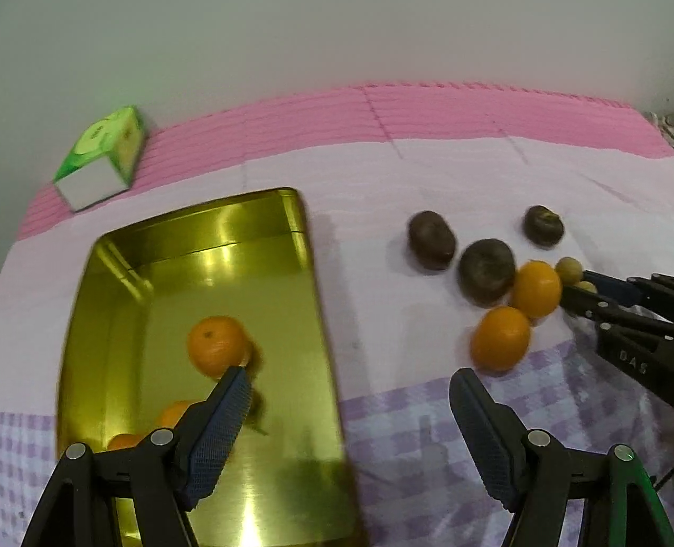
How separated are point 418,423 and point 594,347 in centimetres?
14.7

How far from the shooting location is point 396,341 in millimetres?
199

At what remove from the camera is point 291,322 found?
210mm

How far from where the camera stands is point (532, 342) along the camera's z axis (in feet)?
0.619

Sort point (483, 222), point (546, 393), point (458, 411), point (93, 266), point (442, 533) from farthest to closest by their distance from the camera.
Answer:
point (483, 222) → point (93, 266) → point (546, 393) → point (442, 533) → point (458, 411)

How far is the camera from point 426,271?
0.228 meters

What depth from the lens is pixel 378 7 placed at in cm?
30.8

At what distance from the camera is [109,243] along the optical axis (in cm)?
21.4

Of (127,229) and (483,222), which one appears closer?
(127,229)

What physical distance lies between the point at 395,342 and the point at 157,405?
0.165 meters

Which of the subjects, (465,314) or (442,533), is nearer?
(442,533)

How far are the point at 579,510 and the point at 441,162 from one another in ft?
1.048

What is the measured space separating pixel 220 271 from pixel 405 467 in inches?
7.37

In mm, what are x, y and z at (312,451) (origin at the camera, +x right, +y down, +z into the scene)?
(-15, 100, 164)

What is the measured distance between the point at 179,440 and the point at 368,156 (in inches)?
11.58

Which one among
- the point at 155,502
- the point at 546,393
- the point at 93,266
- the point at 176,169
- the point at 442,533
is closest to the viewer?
the point at 155,502

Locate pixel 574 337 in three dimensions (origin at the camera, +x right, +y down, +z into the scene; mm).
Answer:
(172, 45, 187)

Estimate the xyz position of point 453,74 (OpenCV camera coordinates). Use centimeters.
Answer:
(16.8, -29.7, 39.3)

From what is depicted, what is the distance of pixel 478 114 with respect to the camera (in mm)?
354

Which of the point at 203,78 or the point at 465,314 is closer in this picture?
the point at 465,314

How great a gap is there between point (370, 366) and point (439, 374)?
4.3 cm

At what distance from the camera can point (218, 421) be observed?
0.275 ft

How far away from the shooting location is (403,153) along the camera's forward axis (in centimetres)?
30.8
